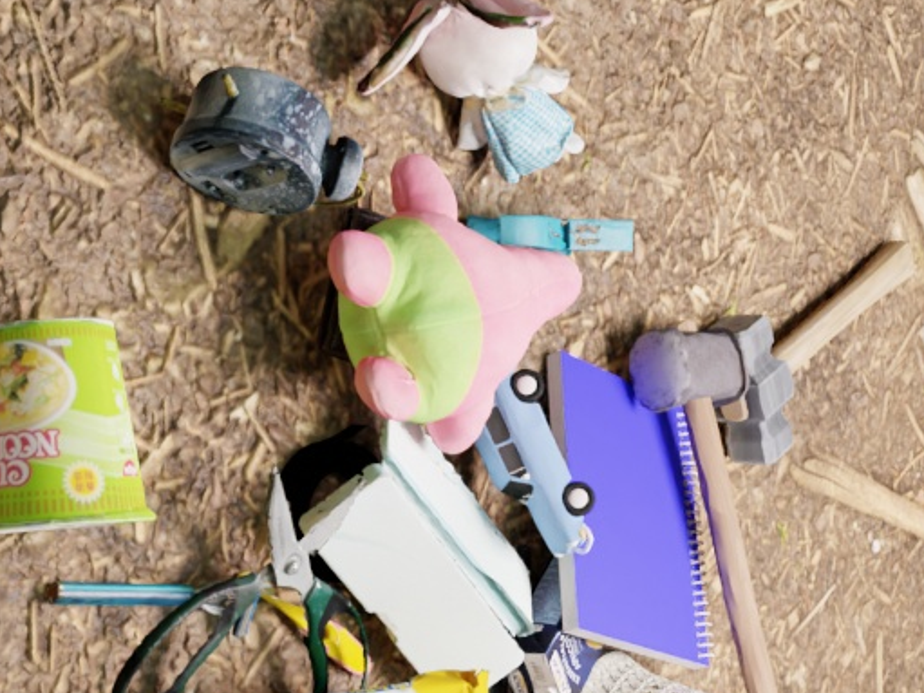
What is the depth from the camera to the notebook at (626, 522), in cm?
123.3
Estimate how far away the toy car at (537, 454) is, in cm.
112.9
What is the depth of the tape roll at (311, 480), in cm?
106.8
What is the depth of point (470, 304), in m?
0.996
